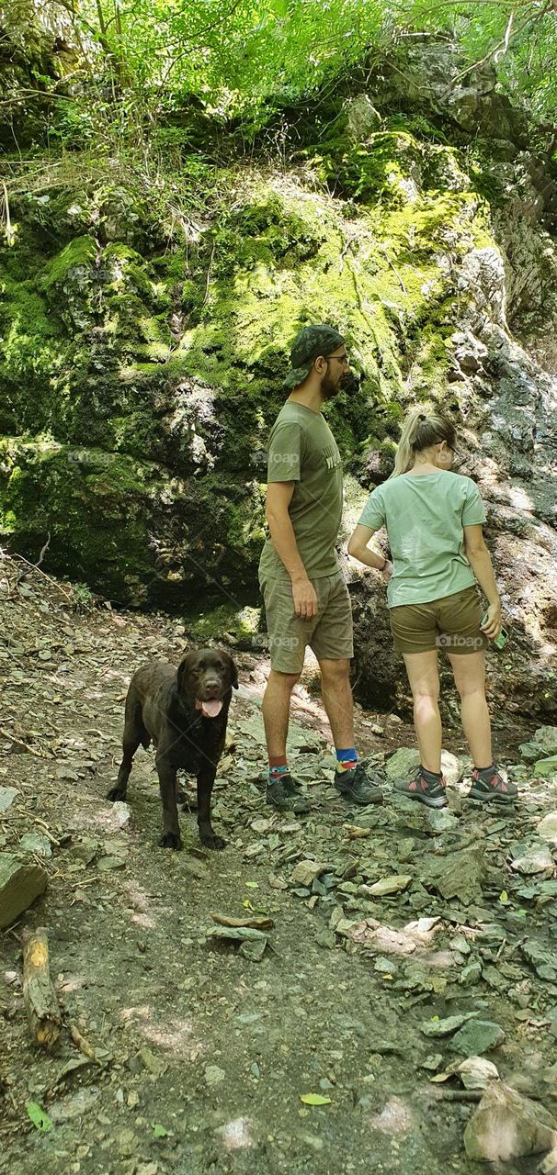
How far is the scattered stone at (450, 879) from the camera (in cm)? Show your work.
Opposite edges: (423, 875), (486, 875)
Actual span: about 28.2 cm
Apparent span = 486 - 423 = 63 px
Focal length: about 750 px
Depth = focal length * actual span / apparent span = 750 * 28.2 / 63 = 335.7 cm
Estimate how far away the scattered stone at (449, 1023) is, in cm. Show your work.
Opposite edges: (420, 1024), (477, 1017)
Actual span: about 18.9 cm
Apparent span = sqrt((477 - 420)^2 + (1024 - 1017)^2) = 57 px
Depth = focal length * actual span / apparent span = 750 * 18.9 / 57 = 248.7 cm
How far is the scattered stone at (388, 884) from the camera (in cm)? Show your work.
Opposite edges: (366, 891), (411, 879)
Actual span: about 20.8 cm
Apparent span = sqrt((411 - 366)^2 + (891 - 879)^2) = 47 px
Depth = focal length * actual span / apparent span = 750 * 20.8 / 47 = 331.9 cm
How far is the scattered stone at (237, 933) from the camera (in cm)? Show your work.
Opposite edges: (206, 932), (268, 936)
Actual span: about 24.8 cm
Apparent span = sqrt((268 - 206)^2 + (936 - 932)^2) = 62 px
Depth = focal length * actual span / apparent span = 750 * 24.8 / 62 = 300.0 cm
